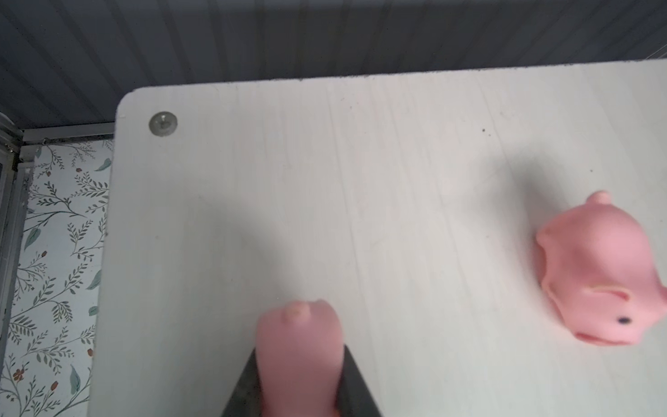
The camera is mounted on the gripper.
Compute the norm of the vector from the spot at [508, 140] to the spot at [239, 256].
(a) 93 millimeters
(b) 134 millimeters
(b)
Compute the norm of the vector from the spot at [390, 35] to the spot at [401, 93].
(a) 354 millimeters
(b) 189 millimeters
(a)
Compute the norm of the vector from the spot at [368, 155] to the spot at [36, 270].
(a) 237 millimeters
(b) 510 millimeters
(b)
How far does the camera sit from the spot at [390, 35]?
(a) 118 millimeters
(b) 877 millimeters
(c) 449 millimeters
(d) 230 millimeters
(c)
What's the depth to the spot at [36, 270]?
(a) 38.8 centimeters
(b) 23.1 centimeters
(a)
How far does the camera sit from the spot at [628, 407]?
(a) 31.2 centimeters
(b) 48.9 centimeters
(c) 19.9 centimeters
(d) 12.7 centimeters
(d)
